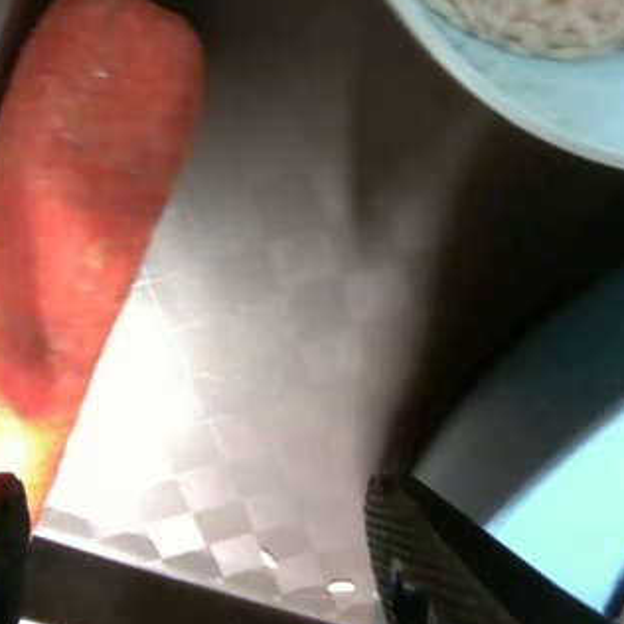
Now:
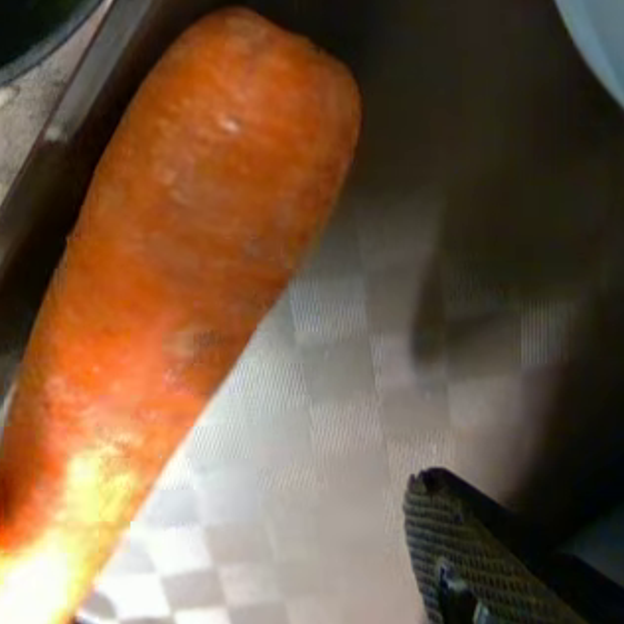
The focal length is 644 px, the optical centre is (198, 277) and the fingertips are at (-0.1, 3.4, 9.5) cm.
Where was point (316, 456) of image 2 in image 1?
[240, 358]
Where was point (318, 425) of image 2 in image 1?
[237, 329]
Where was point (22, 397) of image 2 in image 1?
out of view
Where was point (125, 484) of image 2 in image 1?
[64, 387]
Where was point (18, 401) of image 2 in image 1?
out of view
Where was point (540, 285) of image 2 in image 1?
[400, 180]
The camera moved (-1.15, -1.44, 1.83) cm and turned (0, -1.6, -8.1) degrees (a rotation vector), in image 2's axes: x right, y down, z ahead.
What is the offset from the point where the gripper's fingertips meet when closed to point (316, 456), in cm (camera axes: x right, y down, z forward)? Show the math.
Match in image 1: (240, 358)
Lens distortion: small
With the camera's turn undone = (240, 358) rotated by (0, 1.6, 8.1) degrees = (246, 365)
Parallax in y = 365 - 456 = -91 px
Pixels from centre = 365 - 277 = 88 px
Depth = (focal length * move down - pixels from centre * move ahead) / parallax = (644 * (-1.44) - 88 * 1.83) / (-91) = (-927.36 - 161.04) / (-91) = -1088.4 / (-91) = 12.0 cm
Right of the camera = (x - centre x) * depth / focal length = (316 - 198) * 12.0 / 644 = 2.2 cm
Down from the camera = (y - centre y) * depth / focal length = (456 - 277) * 12.0 / 644 = 3.3 cm
From the fingertips = (right, down, depth) - fingertips = (2.2, 3.3, 12.0) - (-0.1, 3.4, 9.5) = (2.3, -0.1, 2.5) cm
If I closed now, would that point be between the fingertips? no
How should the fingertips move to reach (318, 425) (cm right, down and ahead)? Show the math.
Match in image 1: (237, 329)
Lens distortion: small
With the camera's turn undone = (237, 329) rotated by (0, 1.6, 8.1) degrees = (247, 335)
Parallax in y = 335 - 425 = -90 px
Pixels from centre = 335 - 277 = 58 px
Depth = (focal length * move down - pixels from centre * move ahead) / parallax = (644 * (-1.44) - 58 * 1.83) / (-90) = (-927.36 - 106.14) / (-90) = -1033.5 / (-90) = 11.5 cm
Right of the camera = (x - centre x) * depth / focal length = (318 - 198) * 11.5 / 644 = 2.1 cm
Down from the camera = (y - centre y) * depth / focal length = (425 - 277) * 11.5 / 644 = 2.6 cm
From the fingertips = (right, down, depth) - fingertips = (2.1, 2.6, 11.5) - (-0.1, 3.4, 9.5) = (2.2, -0.8, 2.0) cm
If I closed now, would that point be between the fingertips? no
